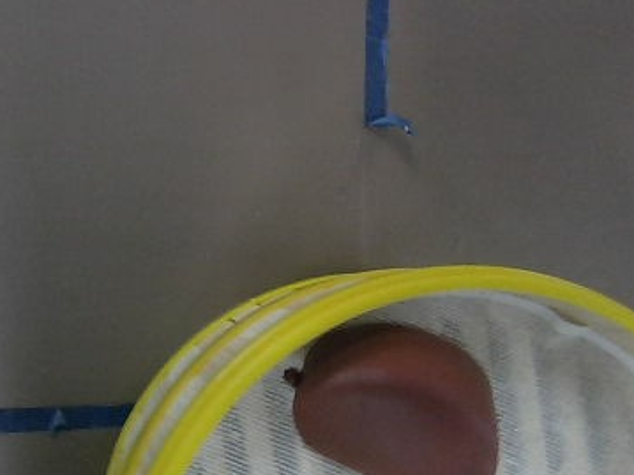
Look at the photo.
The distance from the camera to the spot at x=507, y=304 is 274 mm.
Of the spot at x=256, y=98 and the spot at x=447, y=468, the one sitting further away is the spot at x=256, y=98.
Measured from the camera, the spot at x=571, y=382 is 286 mm away.
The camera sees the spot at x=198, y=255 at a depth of 346 mm.
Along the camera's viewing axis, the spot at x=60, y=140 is 333 mm out.
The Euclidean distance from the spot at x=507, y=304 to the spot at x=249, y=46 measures 157 mm.
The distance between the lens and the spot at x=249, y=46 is 351 mm.
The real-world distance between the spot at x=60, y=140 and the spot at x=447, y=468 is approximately 199 mm.
